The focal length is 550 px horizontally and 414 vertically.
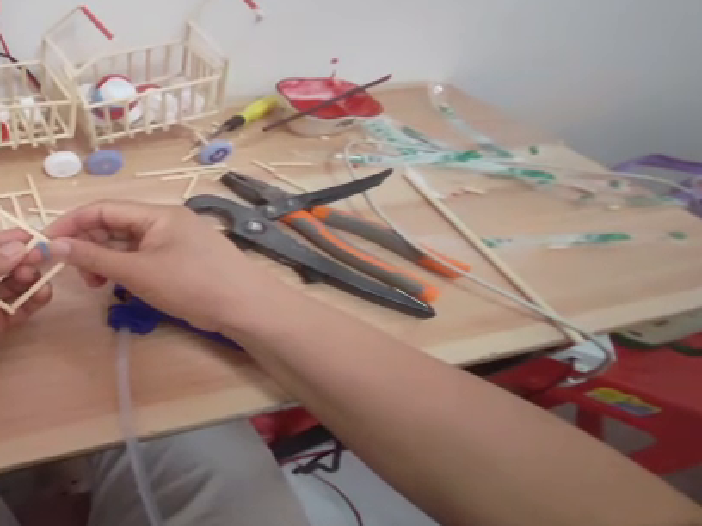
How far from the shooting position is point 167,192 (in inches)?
18.54

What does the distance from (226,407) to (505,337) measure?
0.721ft

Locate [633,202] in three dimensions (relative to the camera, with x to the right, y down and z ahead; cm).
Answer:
(21.9, -7.7, 68.3)

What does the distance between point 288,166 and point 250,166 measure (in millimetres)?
36

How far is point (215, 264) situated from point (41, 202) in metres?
0.209

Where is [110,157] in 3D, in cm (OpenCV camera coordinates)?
(-17.9, -11.8, 44.6)

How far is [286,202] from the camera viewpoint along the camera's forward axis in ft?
1.564

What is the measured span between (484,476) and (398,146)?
0.419 meters

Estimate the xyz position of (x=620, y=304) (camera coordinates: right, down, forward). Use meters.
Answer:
(0.171, 0.035, 0.570)

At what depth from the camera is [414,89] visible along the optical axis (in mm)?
720

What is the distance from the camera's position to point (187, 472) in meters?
0.503

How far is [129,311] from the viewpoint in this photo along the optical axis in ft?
1.133

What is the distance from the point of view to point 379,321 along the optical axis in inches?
18.15

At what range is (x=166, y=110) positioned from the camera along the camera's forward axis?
1.474 feet

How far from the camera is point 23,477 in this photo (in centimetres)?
86.9

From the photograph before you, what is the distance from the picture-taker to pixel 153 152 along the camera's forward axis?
0.507m
